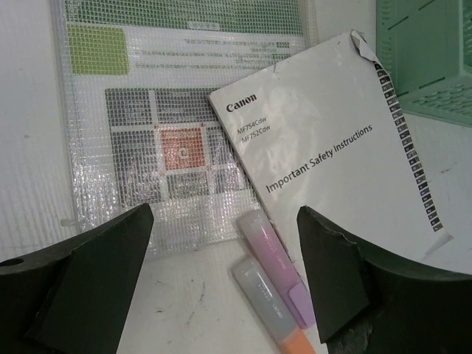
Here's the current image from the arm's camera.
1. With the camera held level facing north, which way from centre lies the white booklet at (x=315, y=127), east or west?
east
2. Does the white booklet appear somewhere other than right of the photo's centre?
no
